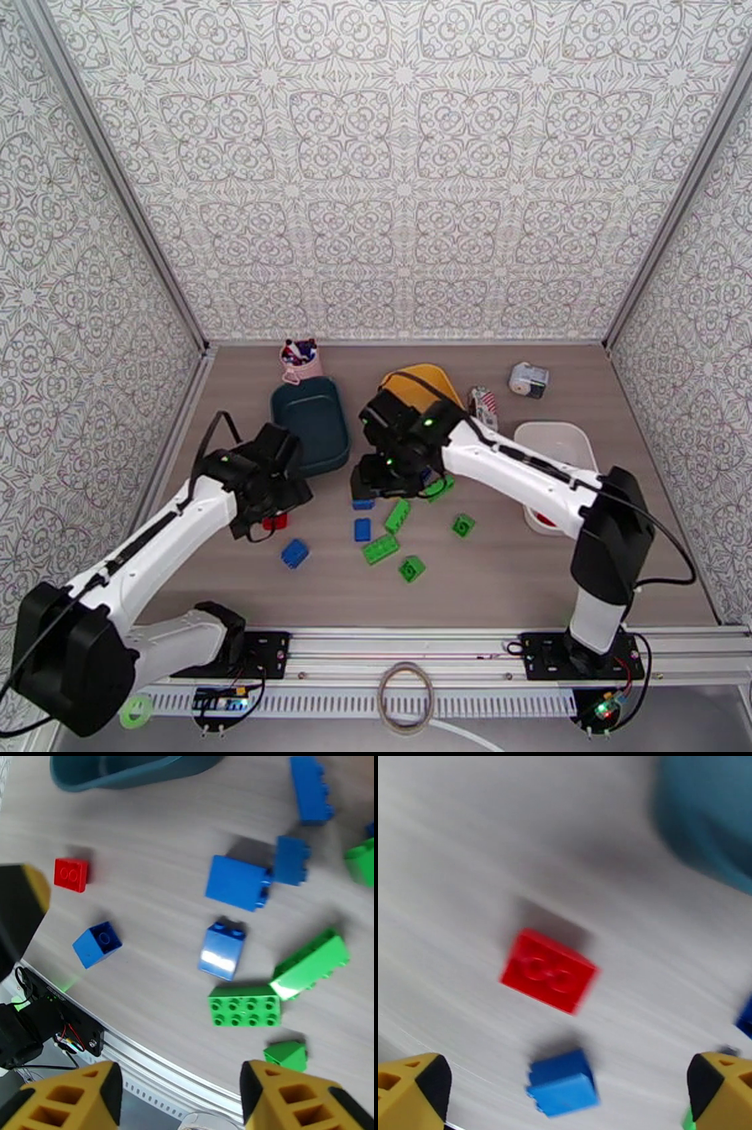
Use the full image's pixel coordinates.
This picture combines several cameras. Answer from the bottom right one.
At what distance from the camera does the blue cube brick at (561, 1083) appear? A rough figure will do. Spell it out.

six inches

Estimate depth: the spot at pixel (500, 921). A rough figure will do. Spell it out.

seven inches

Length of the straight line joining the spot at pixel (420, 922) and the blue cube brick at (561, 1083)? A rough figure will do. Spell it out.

five inches

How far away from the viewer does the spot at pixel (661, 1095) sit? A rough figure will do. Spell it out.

eight inches

